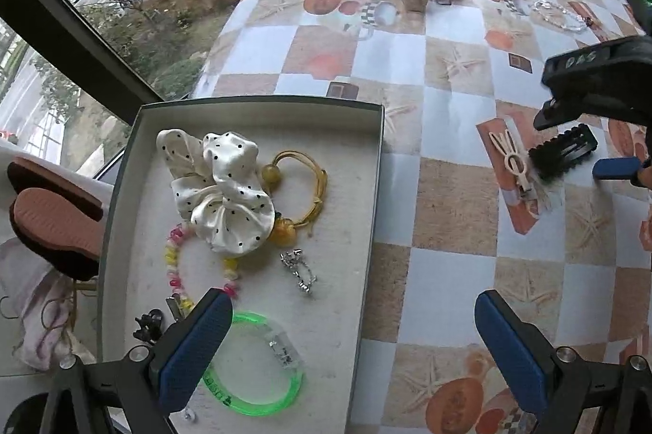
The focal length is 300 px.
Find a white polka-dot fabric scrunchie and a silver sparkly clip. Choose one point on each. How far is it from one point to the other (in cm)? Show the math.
White polka-dot fabric scrunchie: pixel (221, 198), depth: about 18.3 cm
Silver sparkly clip: pixel (292, 261), depth: about 19.4 cm
Offset in the image plane: about 6.3 cm
Depth offset = 19.4 - 18.3 = 1.1 cm
Straight-line distance = sqrt(offset in the image plane^2 + depth offset^2) = sqrt(6.3^2 + 1.1^2) = 6.4 cm
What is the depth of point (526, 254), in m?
0.19
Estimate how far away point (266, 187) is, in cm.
20.4
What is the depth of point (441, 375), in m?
0.17
